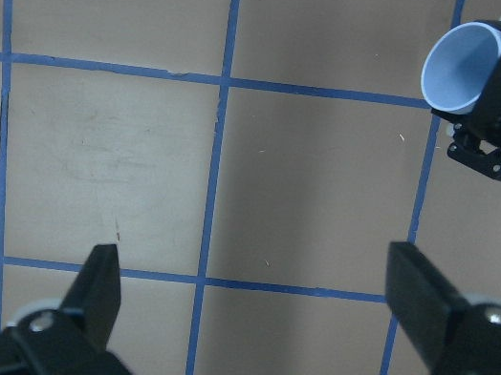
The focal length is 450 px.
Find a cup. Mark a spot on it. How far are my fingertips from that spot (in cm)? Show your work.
Where the fingertips would meet: pixel (252, 252), depth ≈ 15.9 cm
Cup: pixel (462, 60), depth ≈ 36.8 cm
Ahead = object depth - fingertip depth = 36.8 - 15.9 = 20.9 cm
Right of the fingertips ≈ 18.8 cm
Down from the fingertips ≈ -10.8 cm
Distance = √(ahead² + right² + down²) = √(20.9² + 18.8² + (-10.8)²) = 30.1 cm
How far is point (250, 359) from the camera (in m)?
0.551
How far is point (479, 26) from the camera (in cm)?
34.0
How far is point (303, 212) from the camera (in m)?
0.518
